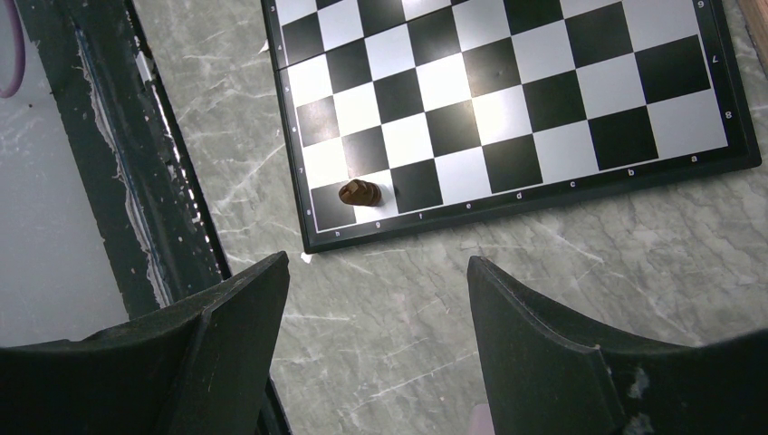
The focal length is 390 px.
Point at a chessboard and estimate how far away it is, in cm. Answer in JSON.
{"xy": [500, 106], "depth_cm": 24.8}
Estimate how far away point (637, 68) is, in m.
0.224
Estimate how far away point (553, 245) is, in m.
0.254
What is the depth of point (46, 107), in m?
0.400
